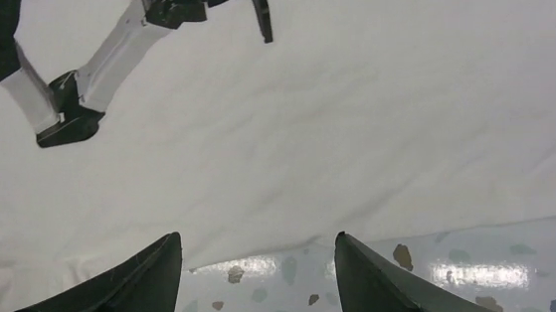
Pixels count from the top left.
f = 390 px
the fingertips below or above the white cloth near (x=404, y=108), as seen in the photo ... below
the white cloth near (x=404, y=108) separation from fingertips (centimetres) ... 16.6
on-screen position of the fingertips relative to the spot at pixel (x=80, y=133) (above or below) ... below
